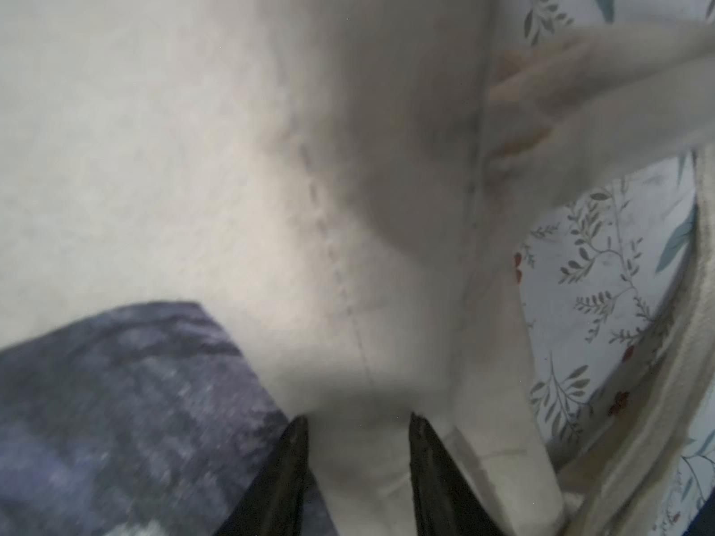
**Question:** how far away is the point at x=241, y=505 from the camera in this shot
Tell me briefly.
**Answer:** 6.2 centimetres.

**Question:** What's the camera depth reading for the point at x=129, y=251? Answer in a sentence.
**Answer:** It's 6.6 centimetres away.

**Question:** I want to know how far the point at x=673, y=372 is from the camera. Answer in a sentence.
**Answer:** I'd estimate 14.4 centimetres.

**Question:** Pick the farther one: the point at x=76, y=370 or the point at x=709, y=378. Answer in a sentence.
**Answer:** It's the point at x=709, y=378.

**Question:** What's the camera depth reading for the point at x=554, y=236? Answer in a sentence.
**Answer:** I'd say 12.8 centimetres.

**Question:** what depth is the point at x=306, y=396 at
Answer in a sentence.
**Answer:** Its depth is about 9.8 centimetres.

